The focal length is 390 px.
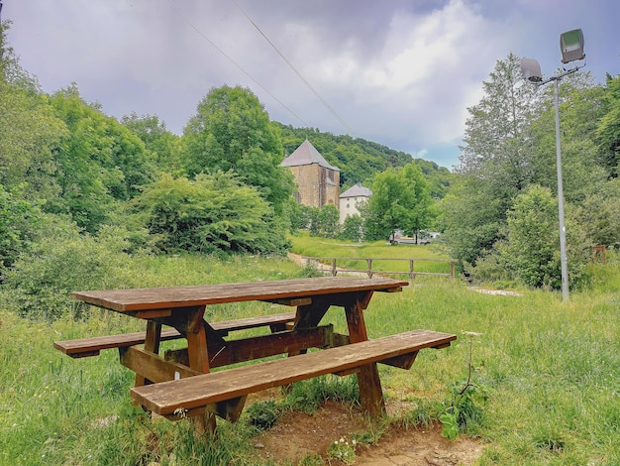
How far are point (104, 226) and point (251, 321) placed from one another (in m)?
6.68

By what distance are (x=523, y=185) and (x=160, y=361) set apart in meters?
14.2

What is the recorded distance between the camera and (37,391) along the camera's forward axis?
2.66 metres

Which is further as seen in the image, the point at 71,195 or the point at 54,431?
the point at 71,195

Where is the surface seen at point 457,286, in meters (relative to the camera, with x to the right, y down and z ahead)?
(3.42, 1.23, 8.98)

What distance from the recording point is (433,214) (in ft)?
111

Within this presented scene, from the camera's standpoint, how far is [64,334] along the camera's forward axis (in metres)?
4.29

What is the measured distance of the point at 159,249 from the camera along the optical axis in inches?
463

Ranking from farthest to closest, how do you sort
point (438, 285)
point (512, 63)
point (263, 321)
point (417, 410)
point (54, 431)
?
point (512, 63)
point (438, 285)
point (263, 321)
point (417, 410)
point (54, 431)

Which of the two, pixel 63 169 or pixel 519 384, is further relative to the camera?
pixel 63 169

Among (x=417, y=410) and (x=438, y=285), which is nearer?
(x=417, y=410)

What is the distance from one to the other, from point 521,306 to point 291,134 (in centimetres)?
5850

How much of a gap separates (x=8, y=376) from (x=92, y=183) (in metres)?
10.3

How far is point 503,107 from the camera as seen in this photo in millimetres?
14289

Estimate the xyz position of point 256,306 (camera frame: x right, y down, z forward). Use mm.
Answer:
(-947, 1295, 6785)

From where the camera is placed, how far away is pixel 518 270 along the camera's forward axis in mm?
9789

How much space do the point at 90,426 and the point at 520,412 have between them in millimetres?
2549

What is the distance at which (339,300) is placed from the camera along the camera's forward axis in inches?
115

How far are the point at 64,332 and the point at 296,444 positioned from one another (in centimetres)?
342

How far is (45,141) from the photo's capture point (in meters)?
9.62

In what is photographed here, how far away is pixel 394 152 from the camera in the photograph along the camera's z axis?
248ft

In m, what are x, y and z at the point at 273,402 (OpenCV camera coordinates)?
(-0.25, 1.18, 2.70)

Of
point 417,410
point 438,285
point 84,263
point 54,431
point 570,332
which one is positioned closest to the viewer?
point 54,431
